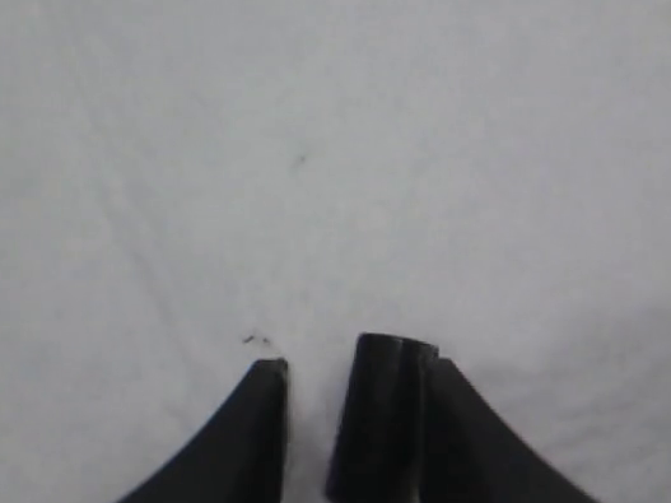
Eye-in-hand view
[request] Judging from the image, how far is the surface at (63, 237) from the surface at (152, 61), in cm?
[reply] approx 5.0 cm
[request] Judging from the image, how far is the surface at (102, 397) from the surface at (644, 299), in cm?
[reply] approx 12.0 cm
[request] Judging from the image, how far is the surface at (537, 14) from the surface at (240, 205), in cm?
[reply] approx 8.8 cm
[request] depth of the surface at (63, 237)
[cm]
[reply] It's roughly 15.0 cm from the lens.
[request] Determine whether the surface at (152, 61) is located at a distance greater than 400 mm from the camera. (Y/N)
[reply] N
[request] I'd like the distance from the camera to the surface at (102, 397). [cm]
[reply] Around 14.0 cm.
